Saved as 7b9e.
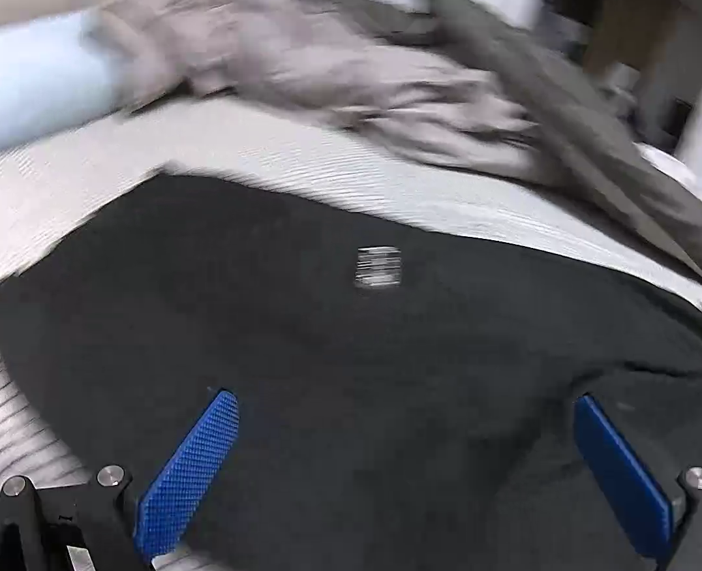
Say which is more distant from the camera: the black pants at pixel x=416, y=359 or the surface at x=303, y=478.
The black pants at pixel x=416, y=359.
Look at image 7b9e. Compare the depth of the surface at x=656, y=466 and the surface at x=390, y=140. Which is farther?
The surface at x=390, y=140.
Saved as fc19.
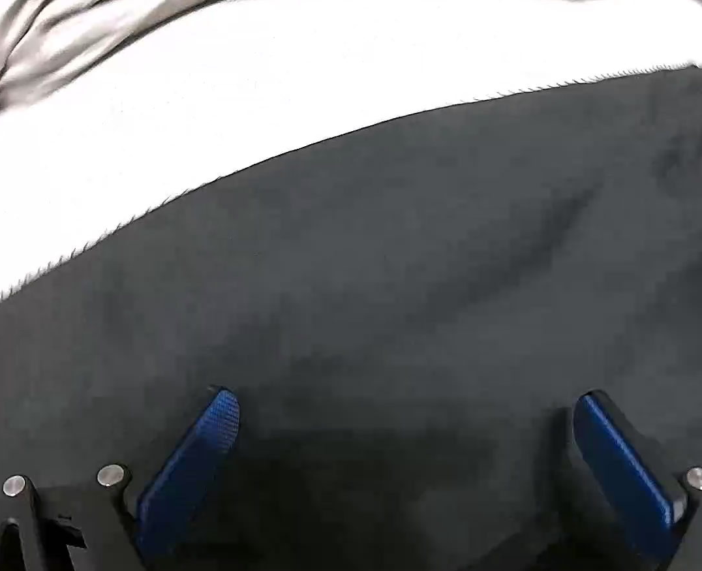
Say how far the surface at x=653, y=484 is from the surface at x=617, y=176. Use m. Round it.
~0.16 m.
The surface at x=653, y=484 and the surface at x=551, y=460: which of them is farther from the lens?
The surface at x=551, y=460.
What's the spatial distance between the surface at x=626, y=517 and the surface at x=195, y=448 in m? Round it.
~0.11 m.
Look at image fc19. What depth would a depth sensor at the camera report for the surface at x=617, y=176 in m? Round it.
~0.16 m.
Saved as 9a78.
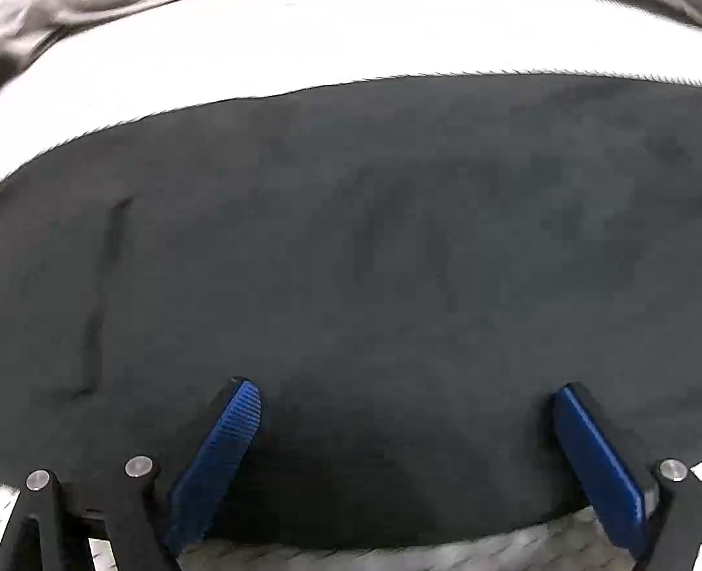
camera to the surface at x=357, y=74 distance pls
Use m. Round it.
~0.31 m.
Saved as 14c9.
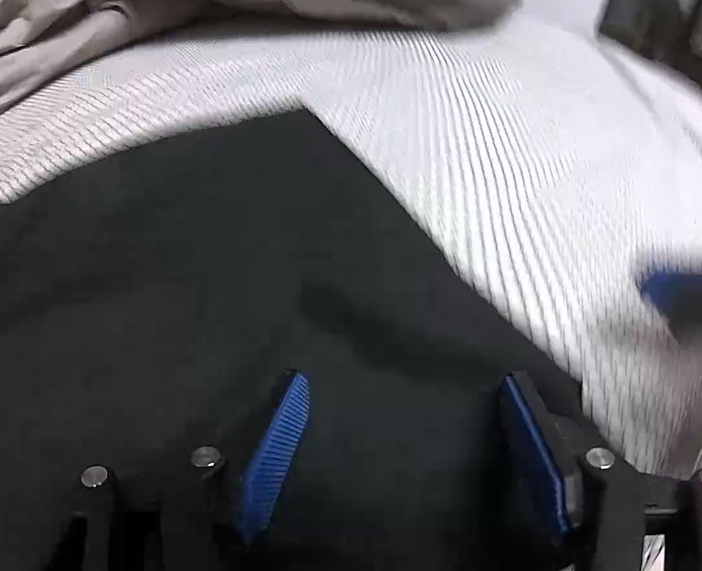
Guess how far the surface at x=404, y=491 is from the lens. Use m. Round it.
~0.12 m.
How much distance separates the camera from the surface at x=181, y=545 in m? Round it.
~0.06 m.
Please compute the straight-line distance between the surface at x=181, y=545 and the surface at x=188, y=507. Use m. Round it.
~0.01 m.
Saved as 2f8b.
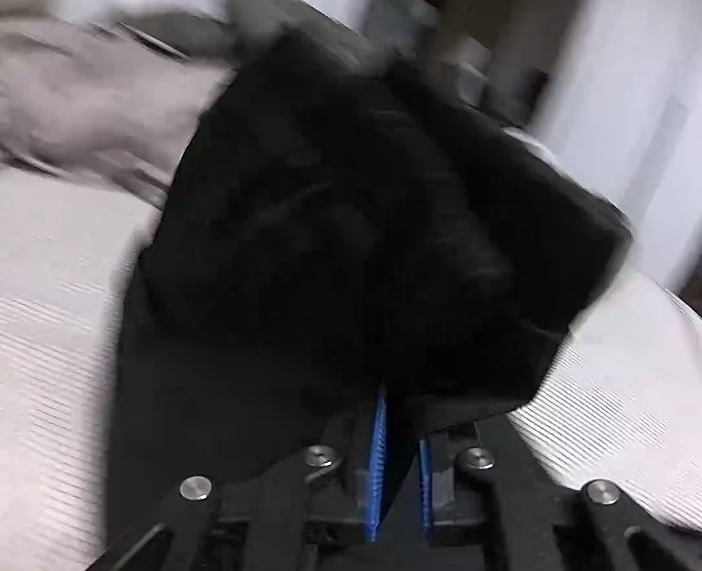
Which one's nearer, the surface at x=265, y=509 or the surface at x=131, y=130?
The surface at x=265, y=509.
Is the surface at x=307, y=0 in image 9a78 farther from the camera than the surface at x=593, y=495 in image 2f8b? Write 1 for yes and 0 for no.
1
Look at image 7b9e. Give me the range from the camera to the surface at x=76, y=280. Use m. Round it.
~0.26 m.
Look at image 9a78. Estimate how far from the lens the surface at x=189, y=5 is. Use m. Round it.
~0.44 m.
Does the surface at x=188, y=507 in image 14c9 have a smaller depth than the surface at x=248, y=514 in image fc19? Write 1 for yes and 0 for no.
1
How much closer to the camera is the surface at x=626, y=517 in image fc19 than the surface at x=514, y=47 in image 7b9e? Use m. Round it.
0.73 m.
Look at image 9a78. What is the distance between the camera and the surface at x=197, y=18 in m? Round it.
~0.42 m.
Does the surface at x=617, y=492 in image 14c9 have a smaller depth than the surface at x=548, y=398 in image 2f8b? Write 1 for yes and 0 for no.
1
